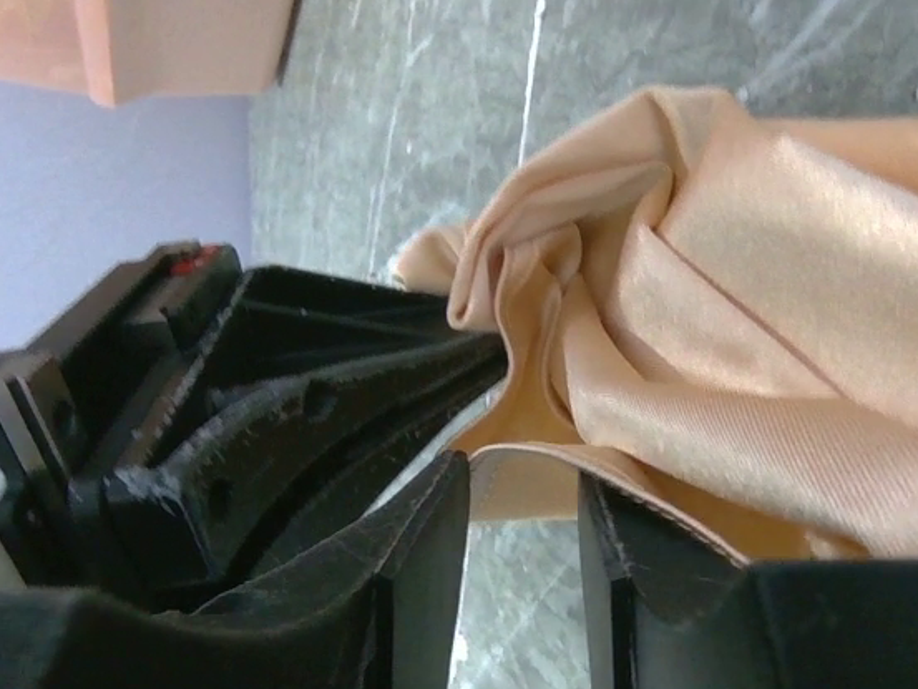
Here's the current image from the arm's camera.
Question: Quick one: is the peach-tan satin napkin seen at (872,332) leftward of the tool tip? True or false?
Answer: false

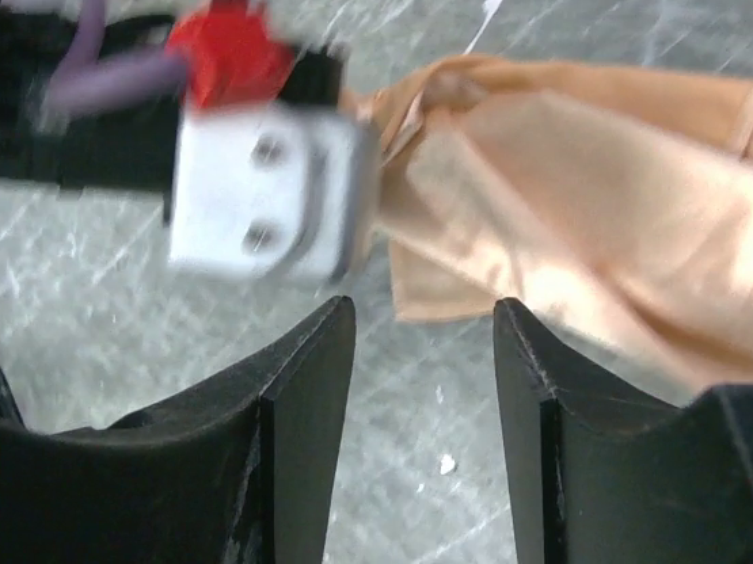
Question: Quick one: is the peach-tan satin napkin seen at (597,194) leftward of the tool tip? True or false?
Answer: false

